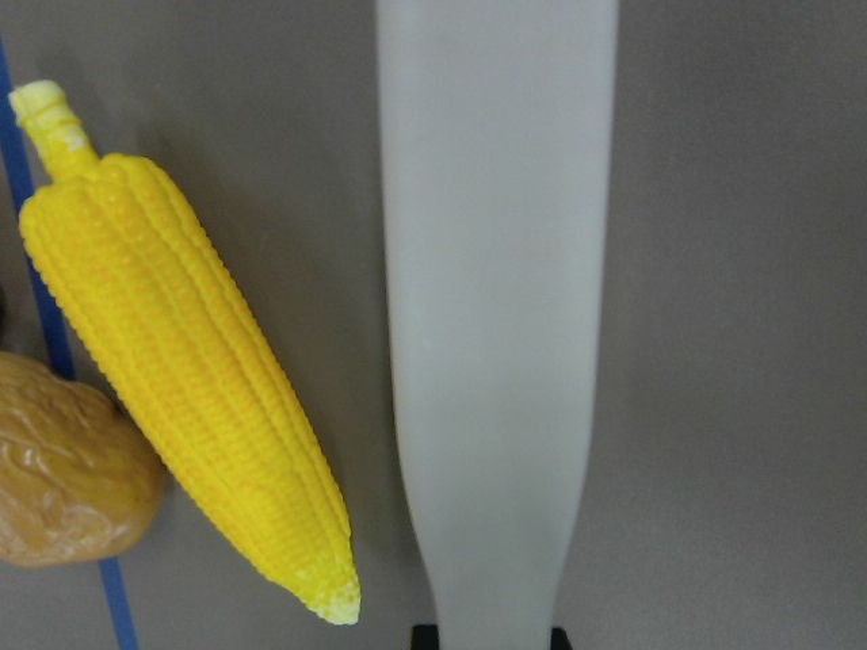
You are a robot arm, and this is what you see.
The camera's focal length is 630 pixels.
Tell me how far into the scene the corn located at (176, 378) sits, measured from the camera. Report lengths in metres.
Close to 0.194 m.
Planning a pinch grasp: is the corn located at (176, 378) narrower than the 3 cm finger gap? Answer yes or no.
no
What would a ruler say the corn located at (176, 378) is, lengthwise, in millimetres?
It's 211 mm long.
